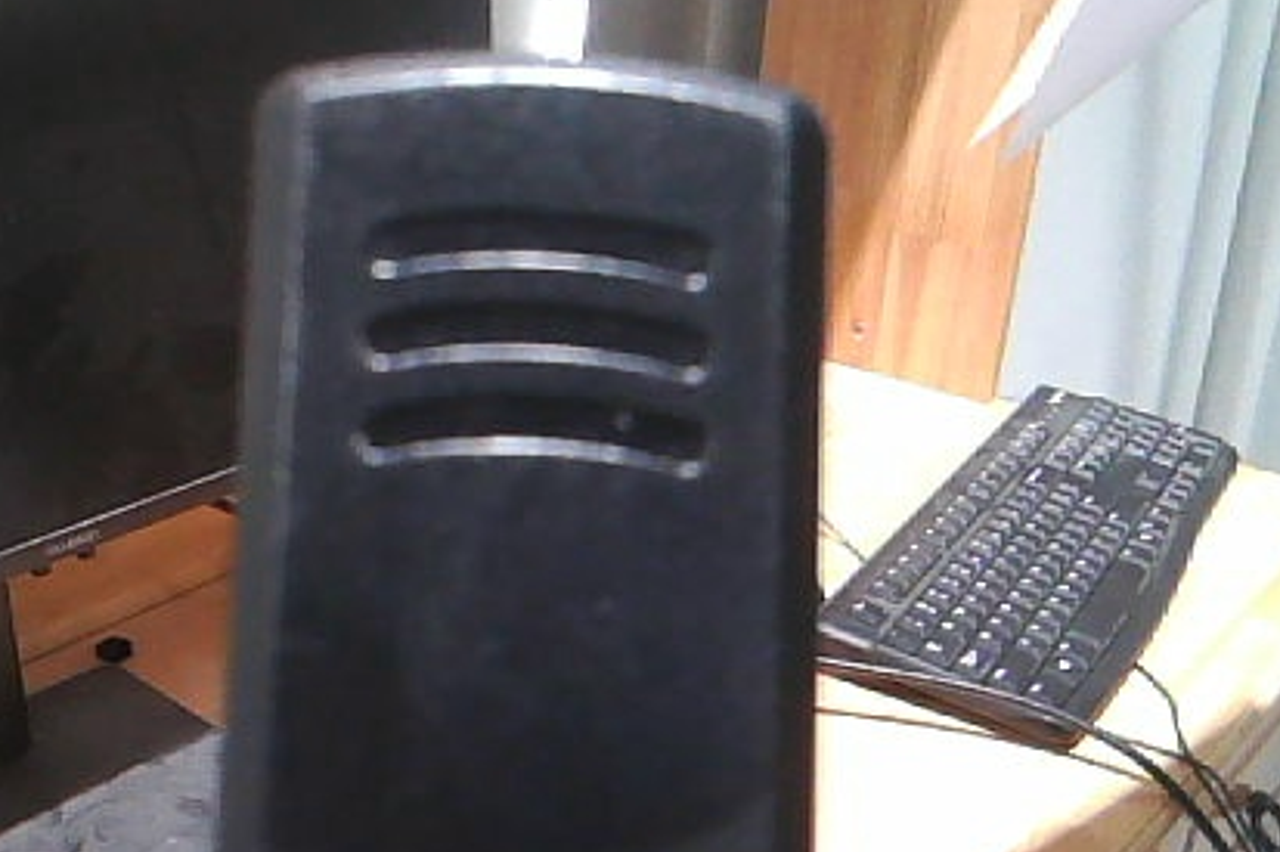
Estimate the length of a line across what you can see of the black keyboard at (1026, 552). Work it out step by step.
Physical size: about 15.5 cm
Endpoints: (924, 502), (1161, 618)
Size in the image = sqrt((1161 - 924)^2 + (618 - 502)^2) = 264 px
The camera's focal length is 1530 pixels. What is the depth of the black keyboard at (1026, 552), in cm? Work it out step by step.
Depth = focal length * physical size / size in the image = 1530 * 15.5 / 264 = 89.8 cm
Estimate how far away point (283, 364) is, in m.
0.082
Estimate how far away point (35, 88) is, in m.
0.581
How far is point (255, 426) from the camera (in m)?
0.083
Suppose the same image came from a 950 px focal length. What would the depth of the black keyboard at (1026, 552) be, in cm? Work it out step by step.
Depth = focal length * physical size / size in the image = 950 * 15.5 / 264 = 55.8 cm
